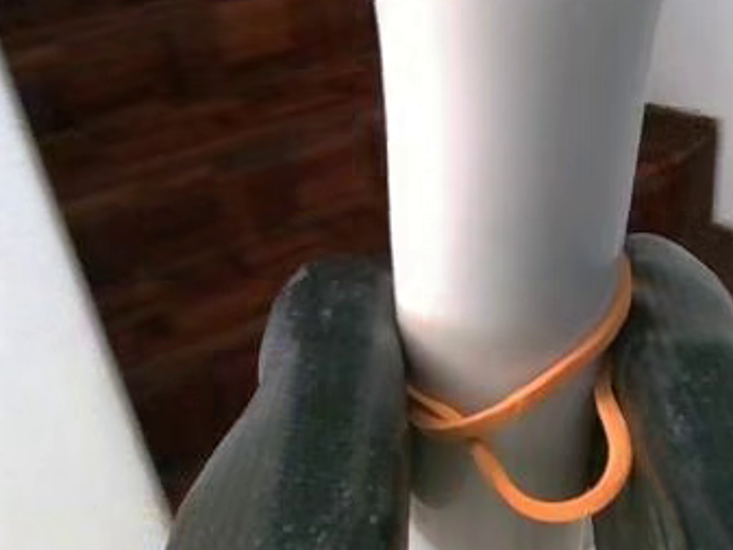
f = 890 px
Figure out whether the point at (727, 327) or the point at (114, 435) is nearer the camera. point at (727, 327)
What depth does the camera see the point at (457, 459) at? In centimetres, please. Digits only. 8.1
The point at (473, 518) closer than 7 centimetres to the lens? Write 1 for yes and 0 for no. 0
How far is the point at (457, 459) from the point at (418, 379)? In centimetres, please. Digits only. 0.8
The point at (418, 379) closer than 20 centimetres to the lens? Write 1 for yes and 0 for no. 1
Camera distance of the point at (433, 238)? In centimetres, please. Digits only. 7.1
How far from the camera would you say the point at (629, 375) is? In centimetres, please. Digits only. 7.2
